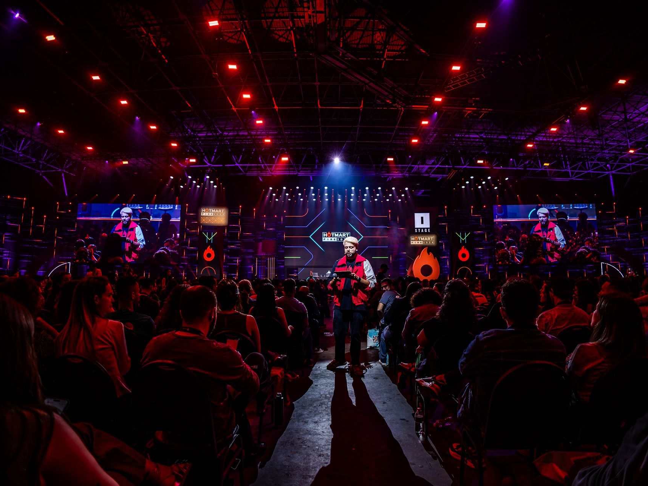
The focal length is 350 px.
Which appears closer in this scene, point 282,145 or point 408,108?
point 408,108

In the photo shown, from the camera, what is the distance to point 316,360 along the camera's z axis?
681 cm

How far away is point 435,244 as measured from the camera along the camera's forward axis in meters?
17.0

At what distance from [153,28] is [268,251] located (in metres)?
10.6

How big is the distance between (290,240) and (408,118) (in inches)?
330

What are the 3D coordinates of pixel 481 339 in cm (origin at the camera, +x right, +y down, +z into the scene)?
(100, 61, 222)

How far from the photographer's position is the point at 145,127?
13.4 metres

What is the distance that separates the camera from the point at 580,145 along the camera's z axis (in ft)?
45.3

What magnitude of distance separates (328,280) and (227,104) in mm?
8505

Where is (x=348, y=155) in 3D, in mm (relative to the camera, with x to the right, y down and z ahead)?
(1091, -3888, 15509)

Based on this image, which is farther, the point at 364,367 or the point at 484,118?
the point at 484,118

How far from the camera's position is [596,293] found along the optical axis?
4.46m

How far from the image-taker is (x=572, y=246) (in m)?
16.7

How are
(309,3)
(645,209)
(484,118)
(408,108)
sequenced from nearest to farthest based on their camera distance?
(309,3) < (408,108) < (484,118) < (645,209)

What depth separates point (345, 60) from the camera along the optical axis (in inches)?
321

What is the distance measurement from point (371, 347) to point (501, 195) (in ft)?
42.0

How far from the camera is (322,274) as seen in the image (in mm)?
17522

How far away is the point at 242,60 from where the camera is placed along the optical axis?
9.60 meters

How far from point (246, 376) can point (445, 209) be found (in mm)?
16621

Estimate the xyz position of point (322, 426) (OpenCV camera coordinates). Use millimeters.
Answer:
(-16, 1940, 3713)

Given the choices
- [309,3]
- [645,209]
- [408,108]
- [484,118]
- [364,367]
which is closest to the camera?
[364,367]

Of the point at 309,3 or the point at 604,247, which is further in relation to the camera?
the point at 604,247

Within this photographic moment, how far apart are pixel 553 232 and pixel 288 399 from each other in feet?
56.3
